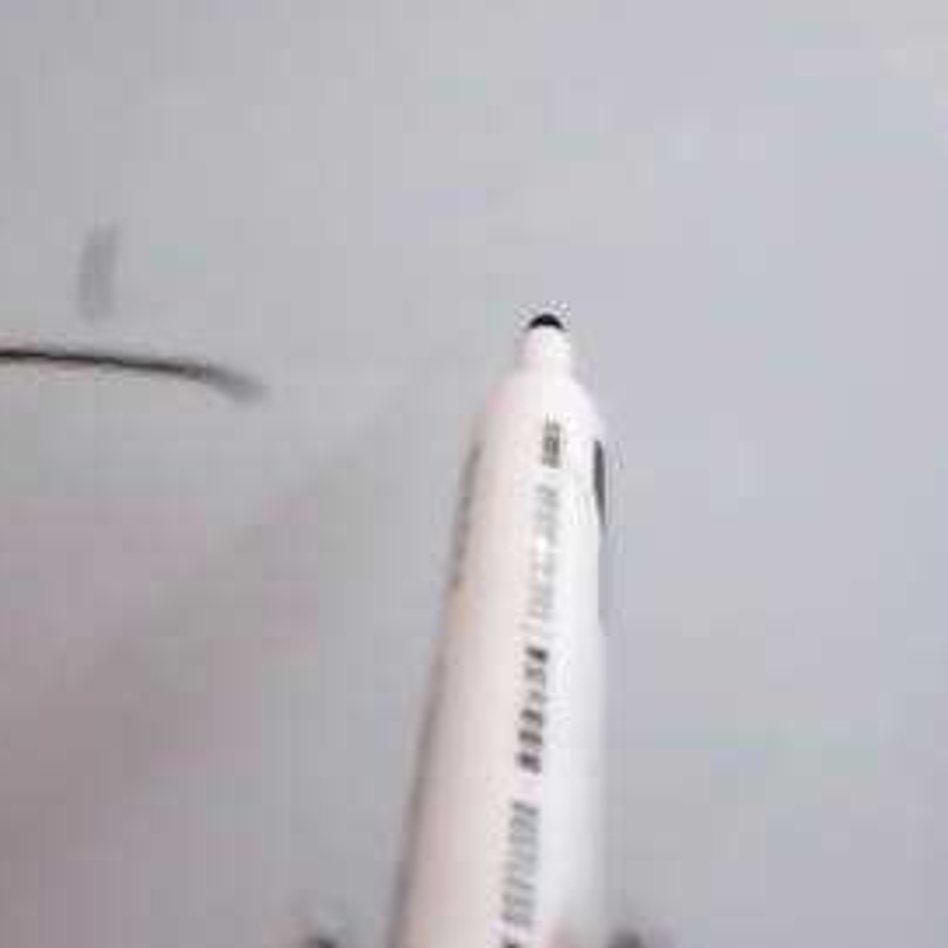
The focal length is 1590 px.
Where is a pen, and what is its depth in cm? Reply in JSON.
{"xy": [519, 704], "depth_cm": 11.5}
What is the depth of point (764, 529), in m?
0.281
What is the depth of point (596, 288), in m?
0.273
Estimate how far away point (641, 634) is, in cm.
28.9
